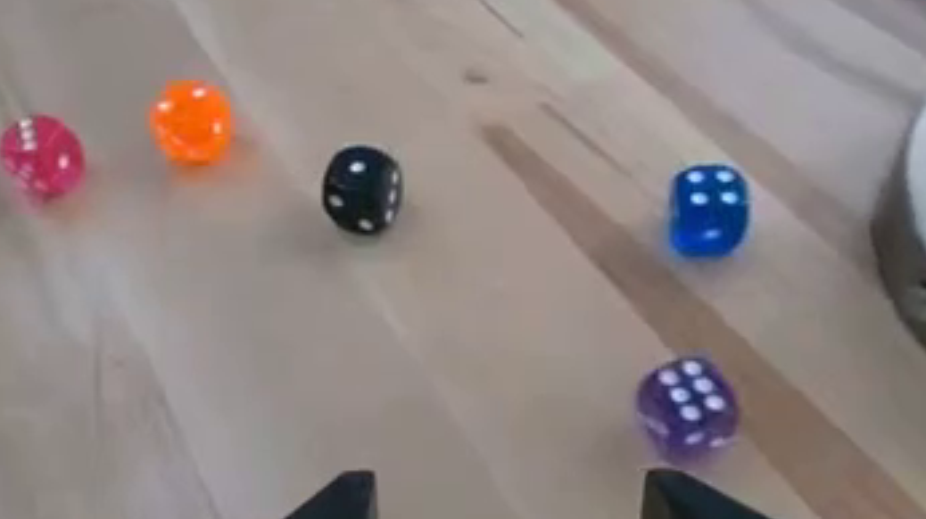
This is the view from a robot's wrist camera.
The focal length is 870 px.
Taking max over x of the image's centre point and the pink die seen at <41, 156>, which would be picked, the centre or the object?
A. the centre
B. the object

A. the centre

To make the orange die seen at <191, 124> bump the pink die seen at <41, 156> by a sideways shove, should the shove go rightward or leftward, as the camera sees it?
A. rightward
B. leftward

B. leftward

Gust hitting the orange die seen at <191, 124> on its outward-facing side: would it move right or left in the photo?
A. right
B. left

A. right

To drag a selection box from the center of the orange die seen at <191, 124> to the center of the purple die seen at <686, 407> in top-origin pixel coordinates, would the y displacement be positive or negative?
A. positive
B. negative

A. positive

Which of the image's two halves, left or right, should you print if you want the blue die seen at <707, 210> out of the print?
A. right
B. left

B. left

Would the blue die seen at <707, 210> survive a crop that discards the right half of the image?
A. yes
B. no

B. no

